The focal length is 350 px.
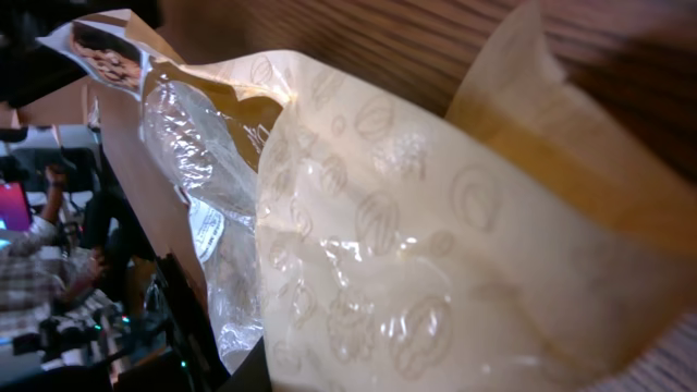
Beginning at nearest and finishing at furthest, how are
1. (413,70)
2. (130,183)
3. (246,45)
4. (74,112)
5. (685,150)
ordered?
(685,150), (413,70), (246,45), (130,183), (74,112)

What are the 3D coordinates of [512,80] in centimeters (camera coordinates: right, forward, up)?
(4.8, 10.0, 3.3)

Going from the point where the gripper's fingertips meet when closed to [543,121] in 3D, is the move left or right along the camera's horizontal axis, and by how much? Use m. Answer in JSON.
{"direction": "right", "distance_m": 0.053}

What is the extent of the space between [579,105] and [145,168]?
494 millimetres

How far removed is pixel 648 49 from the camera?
0.08 metres

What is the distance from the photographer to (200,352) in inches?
13.99

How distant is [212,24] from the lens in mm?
239

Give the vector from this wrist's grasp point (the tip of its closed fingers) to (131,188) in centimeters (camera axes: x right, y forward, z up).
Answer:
(-33.6, 45.6, 4.4)

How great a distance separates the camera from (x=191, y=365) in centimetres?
34.8

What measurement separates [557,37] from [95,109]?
775mm

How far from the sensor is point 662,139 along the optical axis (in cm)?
8.1

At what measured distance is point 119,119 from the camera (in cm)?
52.4

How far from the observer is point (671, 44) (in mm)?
77

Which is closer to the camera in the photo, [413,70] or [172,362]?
[413,70]

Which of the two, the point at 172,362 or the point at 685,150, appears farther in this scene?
the point at 172,362

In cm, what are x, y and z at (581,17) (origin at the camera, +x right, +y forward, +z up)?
(5.9, 8.8, 4.5)

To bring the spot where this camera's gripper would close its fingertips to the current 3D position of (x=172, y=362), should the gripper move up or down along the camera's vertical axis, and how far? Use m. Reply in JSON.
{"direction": "down", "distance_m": 0.134}

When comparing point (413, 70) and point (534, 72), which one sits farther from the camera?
point (413, 70)

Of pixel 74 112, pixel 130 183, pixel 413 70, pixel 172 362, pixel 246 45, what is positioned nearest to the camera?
pixel 413 70

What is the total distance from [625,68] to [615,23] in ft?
0.04

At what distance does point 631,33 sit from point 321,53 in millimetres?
115

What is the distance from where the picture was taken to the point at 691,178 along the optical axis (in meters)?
0.08

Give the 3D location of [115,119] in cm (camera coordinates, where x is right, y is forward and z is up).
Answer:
(-35.1, 53.7, 11.6)

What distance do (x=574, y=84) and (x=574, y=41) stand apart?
0.01 metres

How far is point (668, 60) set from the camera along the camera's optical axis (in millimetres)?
78

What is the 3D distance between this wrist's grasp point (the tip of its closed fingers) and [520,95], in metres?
0.08
